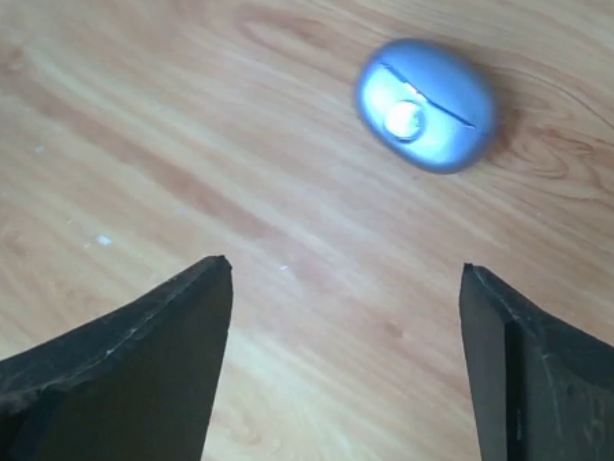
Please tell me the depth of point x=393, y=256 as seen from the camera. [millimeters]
Approximately 275 millimeters.

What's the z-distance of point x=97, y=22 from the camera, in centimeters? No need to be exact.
33 centimeters.

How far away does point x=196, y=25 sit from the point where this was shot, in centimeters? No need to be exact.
Roughly 31 centimeters from the viewpoint.

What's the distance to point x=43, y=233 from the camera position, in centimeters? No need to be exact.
The camera is 37 centimeters from point x=43, y=233.

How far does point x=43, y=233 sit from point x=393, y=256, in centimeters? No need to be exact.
Around 22 centimeters.

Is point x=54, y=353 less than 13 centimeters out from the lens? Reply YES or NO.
YES

